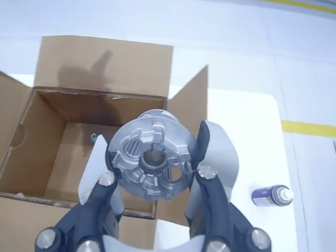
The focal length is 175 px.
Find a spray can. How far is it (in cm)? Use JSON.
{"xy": [269, 194], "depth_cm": 38.5}
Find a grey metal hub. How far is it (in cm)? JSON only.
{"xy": [152, 162], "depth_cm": 11.1}
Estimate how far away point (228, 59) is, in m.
1.428
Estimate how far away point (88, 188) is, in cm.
8.9
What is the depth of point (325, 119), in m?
1.216
